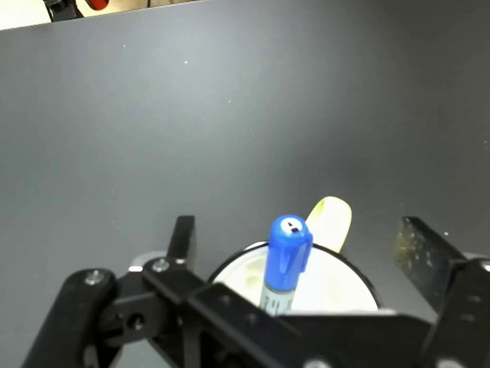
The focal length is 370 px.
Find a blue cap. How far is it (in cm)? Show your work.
Location: (290, 236)
Edge pixels: (282, 290), (295, 216)
Span in the image = √((295 - 282)² + (290 - 216)²) = 75 px
Physical span ≈ 3.5 cm
Depth = focal length × physical span / span in the image = 370 × 3.5 / 75 = 17.3 cm
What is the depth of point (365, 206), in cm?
27.7
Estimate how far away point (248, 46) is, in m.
0.301
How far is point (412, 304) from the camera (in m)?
0.265
